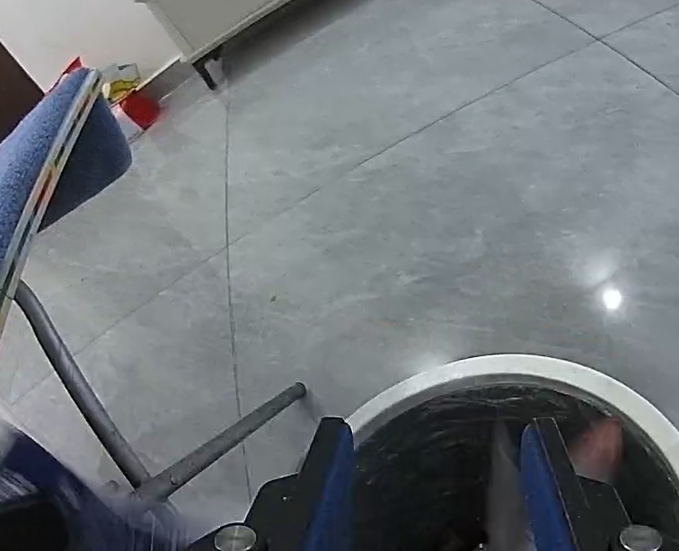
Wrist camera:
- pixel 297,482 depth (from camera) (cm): 9.6
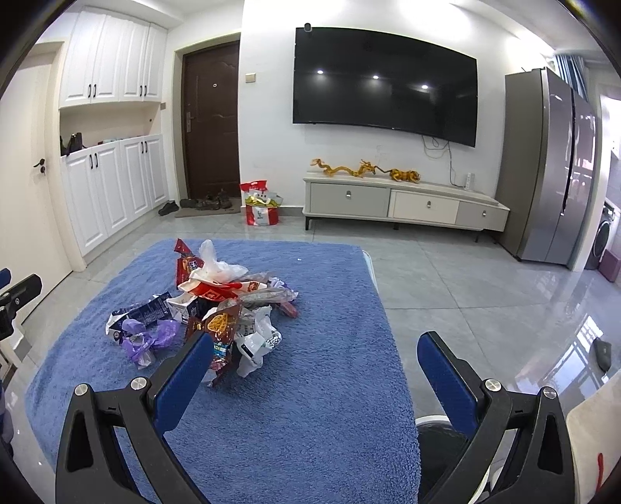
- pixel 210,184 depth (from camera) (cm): 259.1
